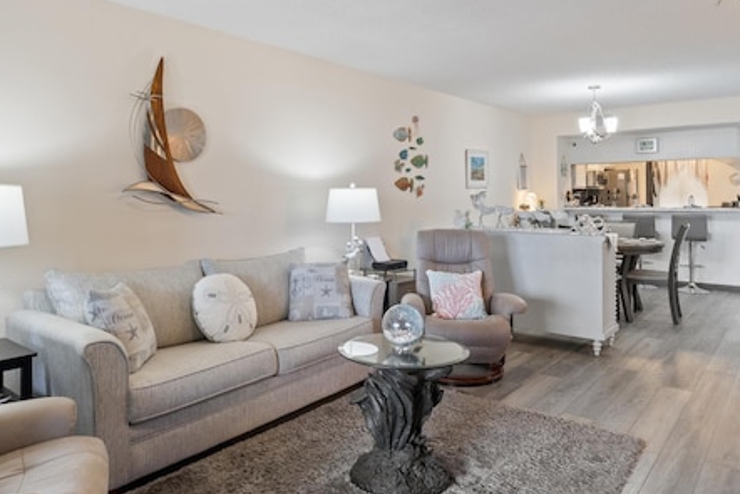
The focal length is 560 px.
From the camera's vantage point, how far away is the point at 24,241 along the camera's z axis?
8.13 ft

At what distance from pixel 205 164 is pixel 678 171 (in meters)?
8.24

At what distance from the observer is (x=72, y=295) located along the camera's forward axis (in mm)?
2814

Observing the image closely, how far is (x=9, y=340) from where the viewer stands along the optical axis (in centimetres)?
274

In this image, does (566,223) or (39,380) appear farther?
(566,223)

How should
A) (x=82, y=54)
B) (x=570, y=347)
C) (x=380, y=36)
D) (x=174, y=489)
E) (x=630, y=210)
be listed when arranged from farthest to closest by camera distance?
(x=630, y=210)
(x=570, y=347)
(x=380, y=36)
(x=82, y=54)
(x=174, y=489)

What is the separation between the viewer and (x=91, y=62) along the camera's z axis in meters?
3.19

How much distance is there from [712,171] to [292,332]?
851cm

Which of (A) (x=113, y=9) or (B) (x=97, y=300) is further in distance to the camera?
(A) (x=113, y=9)

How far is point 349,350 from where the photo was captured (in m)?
2.78

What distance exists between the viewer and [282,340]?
3268mm

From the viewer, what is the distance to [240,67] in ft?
13.1

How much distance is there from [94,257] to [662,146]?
7626mm

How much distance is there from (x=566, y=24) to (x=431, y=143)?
7.85 feet

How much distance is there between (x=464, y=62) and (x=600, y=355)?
8.77 feet

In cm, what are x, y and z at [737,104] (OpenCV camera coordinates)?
(424, -165, 654)

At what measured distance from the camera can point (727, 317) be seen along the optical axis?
5.85 metres

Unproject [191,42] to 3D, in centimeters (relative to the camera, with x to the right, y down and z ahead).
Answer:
(-119, -136, 368)

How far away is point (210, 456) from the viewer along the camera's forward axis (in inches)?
113

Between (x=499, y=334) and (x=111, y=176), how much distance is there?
2.67 meters

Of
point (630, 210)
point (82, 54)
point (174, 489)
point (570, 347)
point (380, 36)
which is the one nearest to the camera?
point (174, 489)

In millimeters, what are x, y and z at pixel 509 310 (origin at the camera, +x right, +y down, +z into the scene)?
(1006, 455, 4104)

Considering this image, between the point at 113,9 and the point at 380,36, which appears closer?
the point at 113,9
